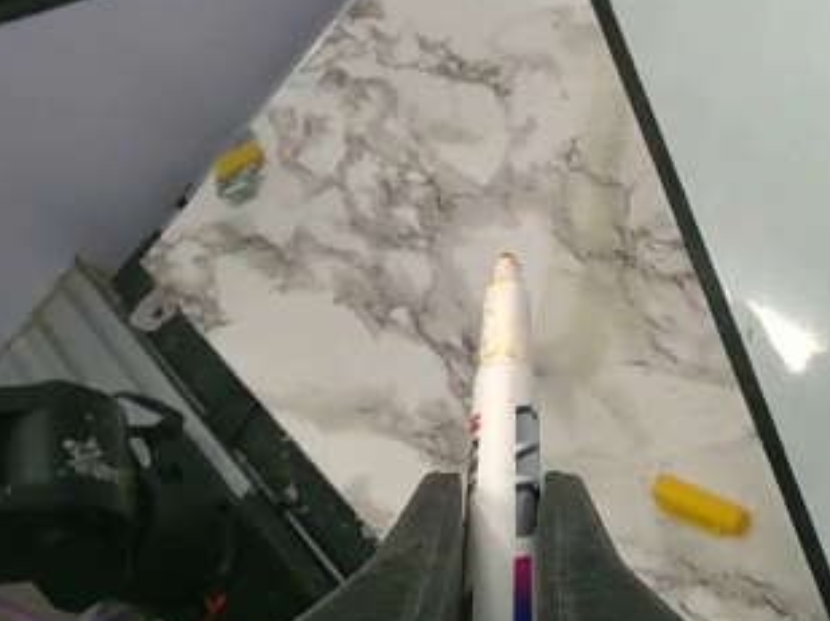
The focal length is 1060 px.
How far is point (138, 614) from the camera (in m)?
0.574
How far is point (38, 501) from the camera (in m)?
0.434
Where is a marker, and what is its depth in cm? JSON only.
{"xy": [509, 477], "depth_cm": 13.8}
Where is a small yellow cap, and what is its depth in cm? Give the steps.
Location: (683, 501)
Edges: (652, 487), (746, 528)
Size in pixels = √((746 - 652)² + (528 - 487)²) = 103 px
True size ≈ 4.3 cm
Distance from the camera = focal length · true size / size in pixels = 1060 · 4.3 / 103 = 44.3 cm
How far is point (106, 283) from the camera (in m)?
0.744
